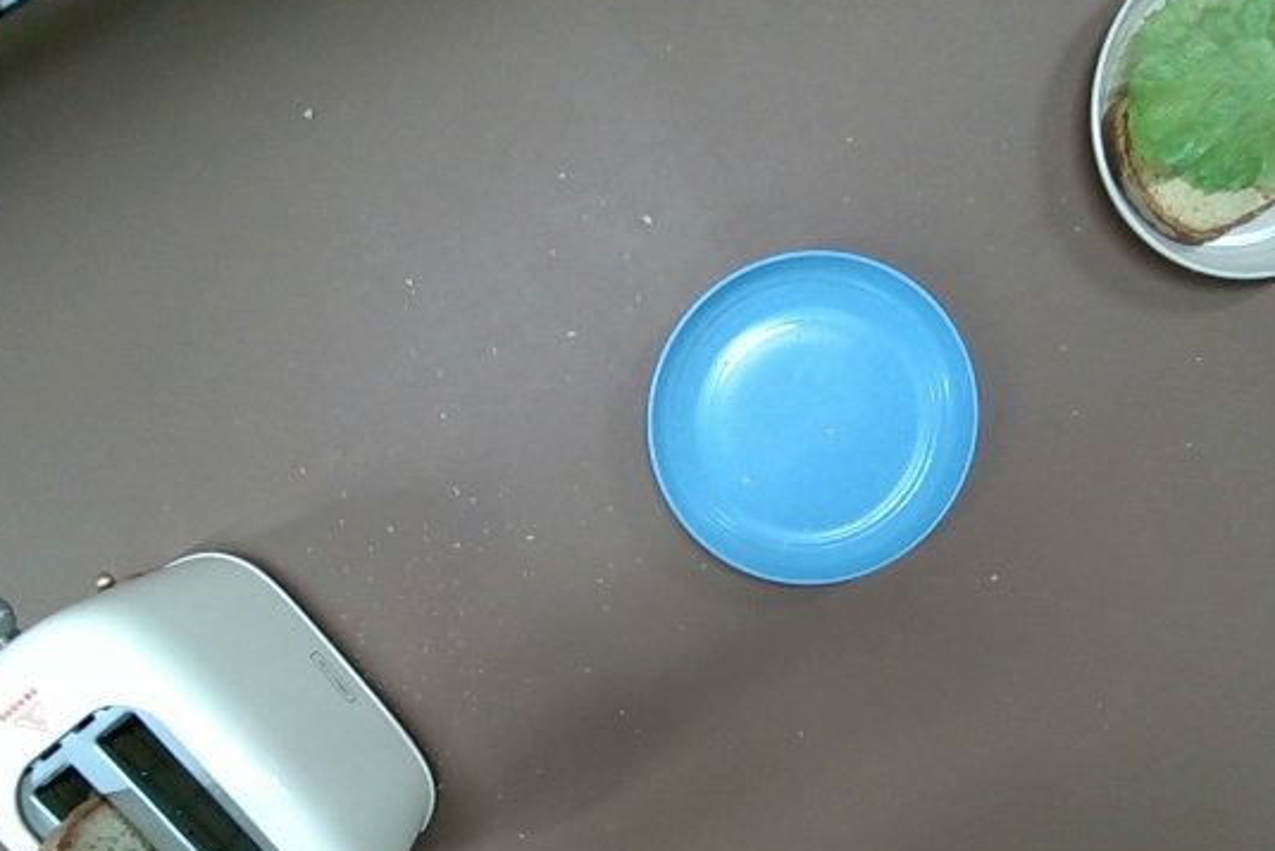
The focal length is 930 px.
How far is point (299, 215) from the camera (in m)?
0.55
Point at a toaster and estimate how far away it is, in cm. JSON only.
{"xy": [184, 694], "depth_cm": 43.7}
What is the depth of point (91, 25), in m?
0.53
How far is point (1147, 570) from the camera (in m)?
0.59
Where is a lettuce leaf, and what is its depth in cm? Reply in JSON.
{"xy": [1233, 103], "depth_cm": 51.4}
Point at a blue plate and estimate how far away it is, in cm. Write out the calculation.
Position in the image: (813, 384)
Edges: (812, 251), (812, 582)
Size in pixels = 582 − 251 = 331 px
Real size ≈ 19.7 cm
Distance from the camera = focal length × real size ÷ size in pixels = 930 × 19.7 ÷ 331 = 55.4 cm
